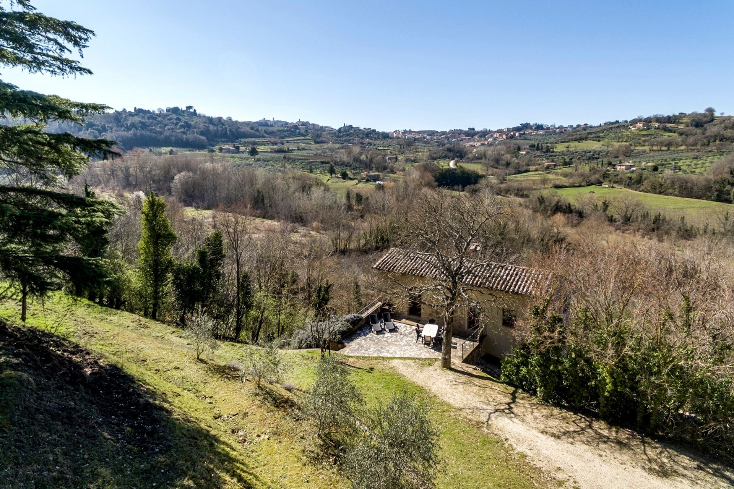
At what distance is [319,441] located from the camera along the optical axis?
30.2 ft

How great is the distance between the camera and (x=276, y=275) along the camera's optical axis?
2455 centimetres

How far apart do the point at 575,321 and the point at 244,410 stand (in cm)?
1146

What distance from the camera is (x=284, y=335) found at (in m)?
21.8

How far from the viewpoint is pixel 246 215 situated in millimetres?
29734

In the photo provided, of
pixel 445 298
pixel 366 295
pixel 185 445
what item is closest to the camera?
pixel 185 445

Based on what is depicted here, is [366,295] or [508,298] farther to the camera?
[366,295]

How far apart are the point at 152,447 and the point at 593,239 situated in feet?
90.8

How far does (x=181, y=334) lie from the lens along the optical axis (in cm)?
1694

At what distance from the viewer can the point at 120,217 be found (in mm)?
25703

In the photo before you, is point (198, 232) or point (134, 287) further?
point (198, 232)

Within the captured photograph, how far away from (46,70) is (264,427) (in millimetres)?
10552

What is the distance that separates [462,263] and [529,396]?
18.3 ft

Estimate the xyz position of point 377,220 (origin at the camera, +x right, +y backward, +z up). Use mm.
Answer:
(1274, -43812, 3052)

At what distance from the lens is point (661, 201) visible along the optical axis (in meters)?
42.2

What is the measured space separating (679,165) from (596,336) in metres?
60.9

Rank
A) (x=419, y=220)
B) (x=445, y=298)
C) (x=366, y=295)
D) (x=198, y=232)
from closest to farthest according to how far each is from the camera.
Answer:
(x=445, y=298)
(x=419, y=220)
(x=366, y=295)
(x=198, y=232)

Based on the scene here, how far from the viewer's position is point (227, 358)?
50.2 feet

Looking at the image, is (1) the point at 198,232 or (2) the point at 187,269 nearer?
(2) the point at 187,269

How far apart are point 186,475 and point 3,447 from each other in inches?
113

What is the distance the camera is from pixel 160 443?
7.38 m

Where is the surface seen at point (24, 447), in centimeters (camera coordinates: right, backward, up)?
(-572, -582, -339)

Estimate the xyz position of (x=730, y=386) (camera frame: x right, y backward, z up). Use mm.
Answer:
(10241, -9820, -3992)
